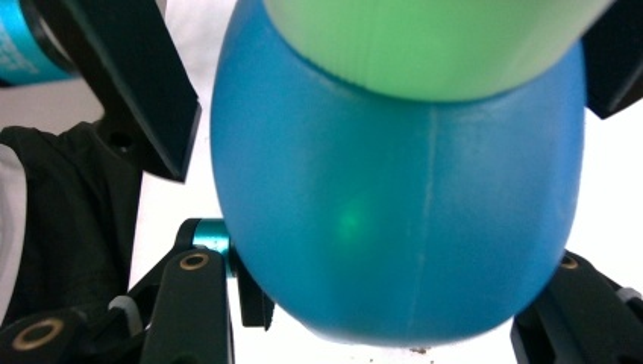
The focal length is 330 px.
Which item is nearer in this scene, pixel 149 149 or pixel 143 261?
pixel 149 149

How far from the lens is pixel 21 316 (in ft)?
0.923

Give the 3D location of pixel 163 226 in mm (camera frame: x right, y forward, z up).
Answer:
(-142, 296, -41)

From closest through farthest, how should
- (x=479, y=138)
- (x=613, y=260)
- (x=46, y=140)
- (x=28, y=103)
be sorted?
1. (x=479, y=138)
2. (x=613, y=260)
3. (x=46, y=140)
4. (x=28, y=103)

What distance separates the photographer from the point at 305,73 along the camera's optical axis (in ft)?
0.133

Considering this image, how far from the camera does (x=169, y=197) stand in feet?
1.001

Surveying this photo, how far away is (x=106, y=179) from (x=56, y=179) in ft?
0.138

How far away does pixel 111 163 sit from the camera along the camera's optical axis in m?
0.347

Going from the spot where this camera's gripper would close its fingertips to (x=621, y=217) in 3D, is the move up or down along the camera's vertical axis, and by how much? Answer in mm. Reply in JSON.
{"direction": "down", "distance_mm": 25}

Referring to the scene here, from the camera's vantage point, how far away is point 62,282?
0.995ft

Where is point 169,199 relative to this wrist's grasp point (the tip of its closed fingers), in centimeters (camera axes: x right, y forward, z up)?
(-15.0, 19.2, -1.0)

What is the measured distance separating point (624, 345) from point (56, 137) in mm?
455

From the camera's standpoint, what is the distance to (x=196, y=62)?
1.174 ft

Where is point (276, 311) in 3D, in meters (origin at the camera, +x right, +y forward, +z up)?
(-0.036, 0.268, -0.106)

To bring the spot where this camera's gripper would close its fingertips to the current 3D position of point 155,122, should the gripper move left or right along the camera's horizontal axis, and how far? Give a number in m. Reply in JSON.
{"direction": "left", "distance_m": 0.036}

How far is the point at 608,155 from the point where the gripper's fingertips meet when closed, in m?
0.330

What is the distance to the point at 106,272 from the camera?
312 mm

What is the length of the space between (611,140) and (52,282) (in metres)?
0.544

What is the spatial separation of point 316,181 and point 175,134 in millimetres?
32

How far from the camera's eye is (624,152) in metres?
0.310

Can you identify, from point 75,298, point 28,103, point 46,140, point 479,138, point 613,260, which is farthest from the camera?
point 28,103

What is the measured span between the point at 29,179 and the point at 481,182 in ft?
1.354

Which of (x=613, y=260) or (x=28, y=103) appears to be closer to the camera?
(x=613, y=260)

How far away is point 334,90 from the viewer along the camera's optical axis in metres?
0.040

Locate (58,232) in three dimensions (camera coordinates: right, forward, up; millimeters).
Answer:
(-250, 312, -49)

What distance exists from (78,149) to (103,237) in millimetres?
101

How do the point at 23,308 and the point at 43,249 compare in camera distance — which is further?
the point at 43,249
